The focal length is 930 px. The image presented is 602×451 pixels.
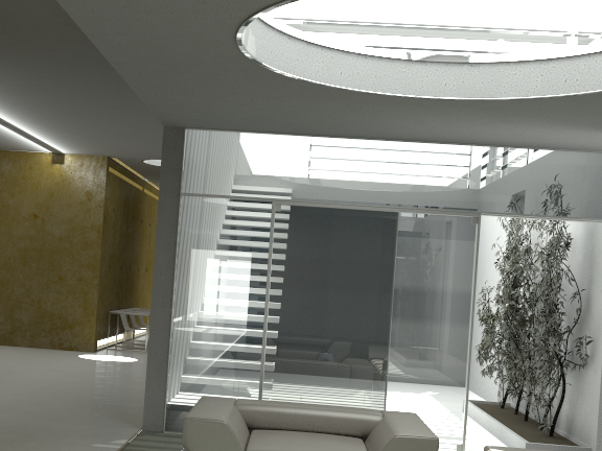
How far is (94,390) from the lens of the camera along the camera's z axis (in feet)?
34.1

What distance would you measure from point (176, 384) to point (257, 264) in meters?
1.28

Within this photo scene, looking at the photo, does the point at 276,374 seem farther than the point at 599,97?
Yes

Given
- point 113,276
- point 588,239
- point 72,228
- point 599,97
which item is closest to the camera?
point 599,97

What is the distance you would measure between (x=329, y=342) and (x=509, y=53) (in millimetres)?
3017

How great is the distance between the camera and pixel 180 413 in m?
8.03

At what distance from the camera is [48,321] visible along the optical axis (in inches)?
598

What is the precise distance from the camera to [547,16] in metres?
5.35

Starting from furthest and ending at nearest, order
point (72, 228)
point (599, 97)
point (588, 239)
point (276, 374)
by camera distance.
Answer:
point (72, 228) → point (588, 239) → point (276, 374) → point (599, 97)

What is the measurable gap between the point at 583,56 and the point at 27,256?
37.2 feet

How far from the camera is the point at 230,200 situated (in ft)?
26.8

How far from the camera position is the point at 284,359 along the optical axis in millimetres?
8031

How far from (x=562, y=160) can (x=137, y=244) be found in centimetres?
1196

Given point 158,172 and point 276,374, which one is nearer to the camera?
point 276,374

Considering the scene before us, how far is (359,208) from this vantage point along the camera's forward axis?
8.09 m

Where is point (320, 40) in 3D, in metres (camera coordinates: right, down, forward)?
(0.12, -1.19, 6.06)

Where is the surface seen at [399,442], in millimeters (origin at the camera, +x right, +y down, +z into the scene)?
(563, 1241, 5305)

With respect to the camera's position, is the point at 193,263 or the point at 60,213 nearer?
the point at 193,263

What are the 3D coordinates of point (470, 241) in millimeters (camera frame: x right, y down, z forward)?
(1448, 144, 8104)

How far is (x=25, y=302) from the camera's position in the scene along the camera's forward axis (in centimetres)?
1520

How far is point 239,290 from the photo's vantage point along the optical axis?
26.6ft

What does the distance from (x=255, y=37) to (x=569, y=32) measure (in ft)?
6.04

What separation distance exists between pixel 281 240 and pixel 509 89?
2.61 meters
